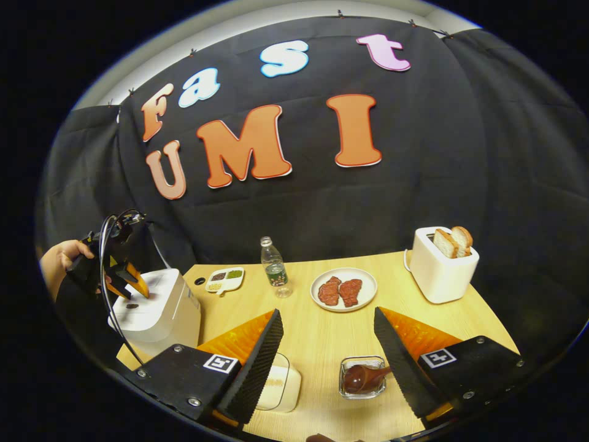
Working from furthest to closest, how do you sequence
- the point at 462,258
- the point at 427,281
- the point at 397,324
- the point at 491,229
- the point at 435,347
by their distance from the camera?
the point at 491,229 > the point at 427,281 > the point at 462,258 > the point at 397,324 > the point at 435,347

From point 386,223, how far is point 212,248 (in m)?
0.775

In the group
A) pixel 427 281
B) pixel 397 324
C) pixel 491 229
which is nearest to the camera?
pixel 397 324

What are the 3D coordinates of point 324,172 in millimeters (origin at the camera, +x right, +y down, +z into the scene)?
(99, -189, 651)

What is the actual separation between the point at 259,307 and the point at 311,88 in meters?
0.842

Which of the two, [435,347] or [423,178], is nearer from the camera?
[435,347]

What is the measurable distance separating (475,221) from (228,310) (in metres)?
1.038

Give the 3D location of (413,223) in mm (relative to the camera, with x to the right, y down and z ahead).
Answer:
(454, 10, 651)

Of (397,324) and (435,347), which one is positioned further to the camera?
(397,324)

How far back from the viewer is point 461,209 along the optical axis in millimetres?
572

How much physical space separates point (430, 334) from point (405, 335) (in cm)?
1.6

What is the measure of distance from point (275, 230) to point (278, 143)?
14.77 inches

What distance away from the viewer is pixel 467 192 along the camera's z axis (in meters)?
0.539

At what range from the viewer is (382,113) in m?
0.525

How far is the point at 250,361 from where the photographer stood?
0.075m

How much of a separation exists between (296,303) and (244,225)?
413 mm

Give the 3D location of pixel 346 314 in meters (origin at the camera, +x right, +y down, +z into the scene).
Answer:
(0.132, 0.283, 0.456)

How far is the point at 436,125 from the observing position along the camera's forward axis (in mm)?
486

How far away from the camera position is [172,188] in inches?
30.90

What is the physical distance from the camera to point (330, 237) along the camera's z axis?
0.744 m

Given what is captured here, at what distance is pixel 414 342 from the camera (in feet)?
0.245

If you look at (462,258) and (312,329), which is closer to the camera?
(462,258)

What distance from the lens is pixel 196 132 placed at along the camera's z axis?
0.660 m
